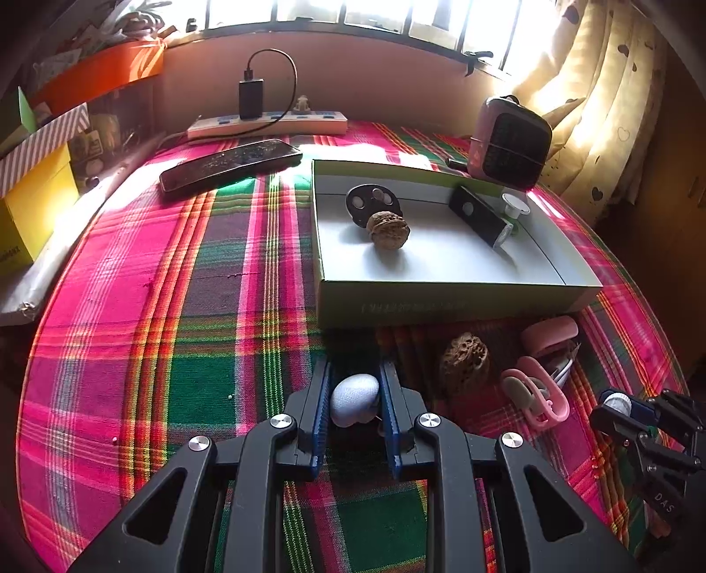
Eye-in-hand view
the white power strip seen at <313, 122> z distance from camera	34.9 centimeters.
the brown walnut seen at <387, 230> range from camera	17.5 centimeters.
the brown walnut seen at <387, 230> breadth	2.9 centimeters.
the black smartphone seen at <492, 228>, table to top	2.9 centimeters.
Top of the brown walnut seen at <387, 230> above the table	2.7 centimeters.
